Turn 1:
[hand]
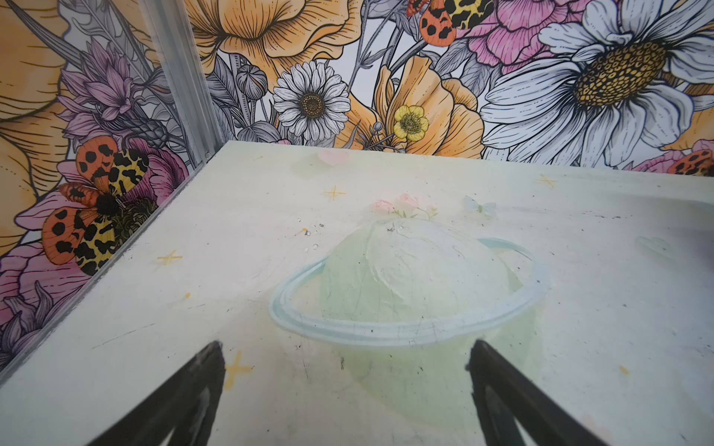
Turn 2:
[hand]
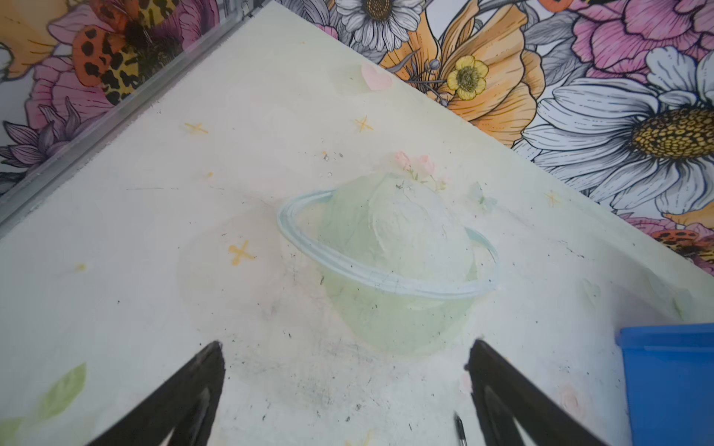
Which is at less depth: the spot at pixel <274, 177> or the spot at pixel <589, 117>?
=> spot at pixel <274, 177>
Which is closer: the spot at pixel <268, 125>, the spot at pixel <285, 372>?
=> spot at pixel <285, 372>
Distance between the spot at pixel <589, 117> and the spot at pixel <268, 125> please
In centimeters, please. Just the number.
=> 45.0
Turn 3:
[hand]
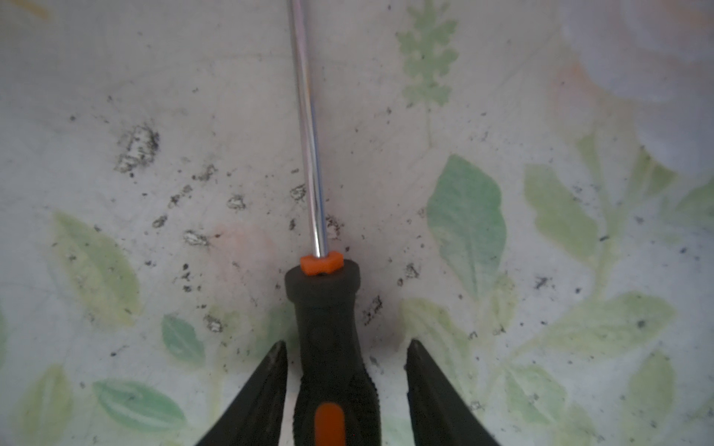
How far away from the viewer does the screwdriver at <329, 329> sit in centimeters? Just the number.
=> 7.9
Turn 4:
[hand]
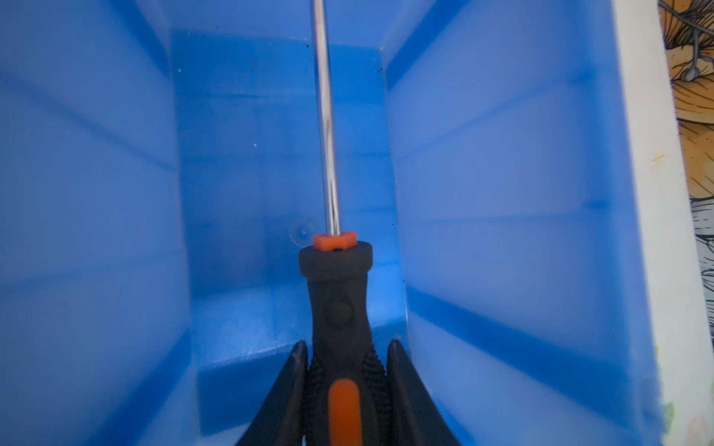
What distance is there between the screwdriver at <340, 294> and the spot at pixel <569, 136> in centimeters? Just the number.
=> 8.0
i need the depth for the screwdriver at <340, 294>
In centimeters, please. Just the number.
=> 7.7
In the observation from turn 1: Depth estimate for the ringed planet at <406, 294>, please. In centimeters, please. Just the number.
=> 23.4
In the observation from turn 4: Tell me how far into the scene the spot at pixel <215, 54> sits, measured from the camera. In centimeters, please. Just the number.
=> 14.0
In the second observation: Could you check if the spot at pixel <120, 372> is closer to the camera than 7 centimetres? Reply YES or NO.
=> NO.
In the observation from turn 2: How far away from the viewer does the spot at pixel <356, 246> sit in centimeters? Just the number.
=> 26.7
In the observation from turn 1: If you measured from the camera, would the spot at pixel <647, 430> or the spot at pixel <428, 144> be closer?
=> spot at pixel <647, 430>
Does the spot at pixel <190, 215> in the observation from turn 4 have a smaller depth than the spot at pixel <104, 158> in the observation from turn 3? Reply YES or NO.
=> NO.
